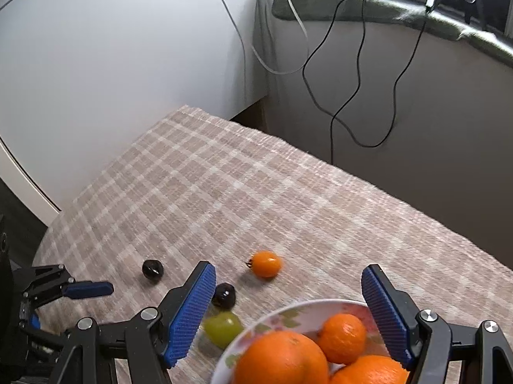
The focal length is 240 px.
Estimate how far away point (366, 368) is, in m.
0.13
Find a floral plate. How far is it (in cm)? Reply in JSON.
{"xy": [307, 317], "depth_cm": 17.8}
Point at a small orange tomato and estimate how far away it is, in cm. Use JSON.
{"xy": [266, 264], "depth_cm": 21.8}
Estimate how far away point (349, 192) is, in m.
0.28
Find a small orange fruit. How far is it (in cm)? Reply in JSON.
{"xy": [342, 338], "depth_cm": 14.5}
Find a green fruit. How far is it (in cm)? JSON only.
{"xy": [223, 327], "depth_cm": 17.7}
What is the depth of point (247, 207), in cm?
27.9
